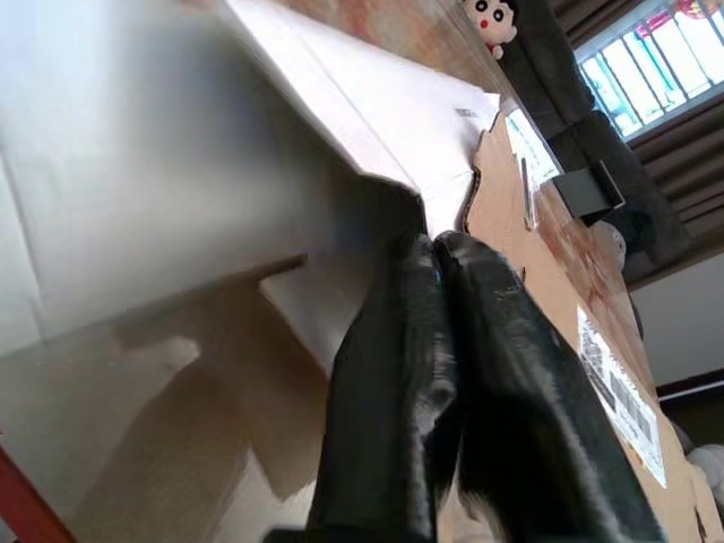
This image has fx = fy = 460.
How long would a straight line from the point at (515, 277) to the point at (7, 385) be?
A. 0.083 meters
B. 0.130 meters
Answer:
A
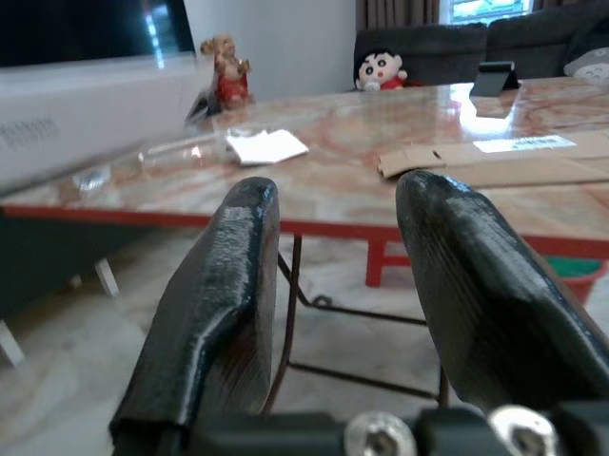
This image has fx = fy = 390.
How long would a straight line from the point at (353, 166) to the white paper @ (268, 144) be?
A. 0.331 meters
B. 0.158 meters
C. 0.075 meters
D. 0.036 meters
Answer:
B
